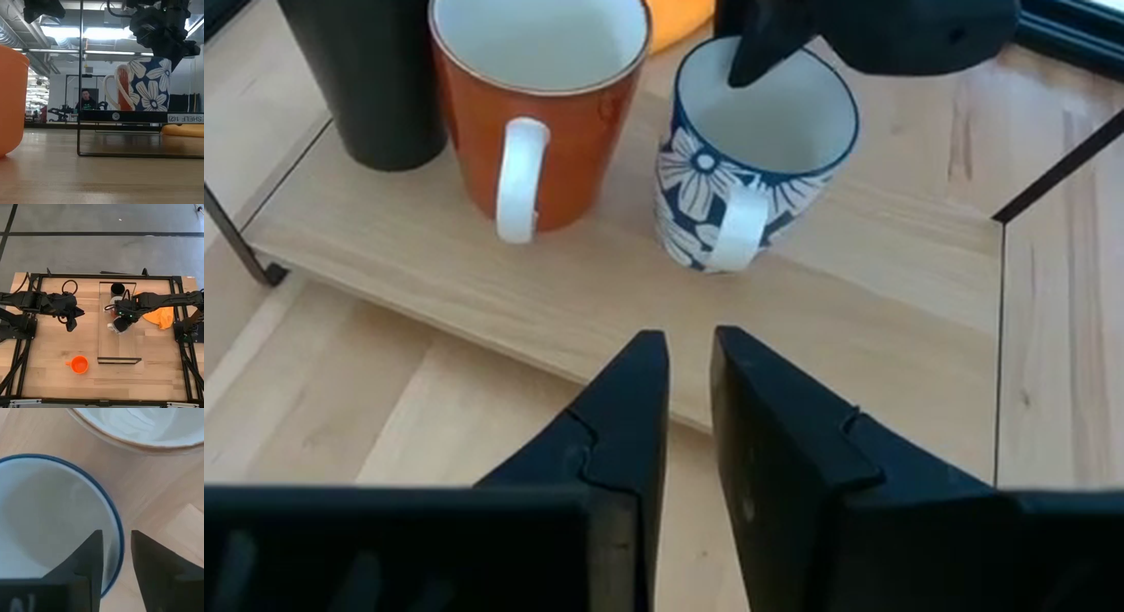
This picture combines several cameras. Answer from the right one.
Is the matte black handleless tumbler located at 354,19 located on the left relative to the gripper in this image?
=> yes
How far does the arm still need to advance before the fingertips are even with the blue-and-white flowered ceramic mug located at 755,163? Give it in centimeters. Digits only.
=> 19.4
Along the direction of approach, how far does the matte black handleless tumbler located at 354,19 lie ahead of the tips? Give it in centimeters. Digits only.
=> 18.7
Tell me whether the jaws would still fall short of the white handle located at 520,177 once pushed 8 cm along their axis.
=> yes
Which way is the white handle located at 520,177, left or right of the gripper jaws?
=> left
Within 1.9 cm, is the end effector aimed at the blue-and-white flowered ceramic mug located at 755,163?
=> no
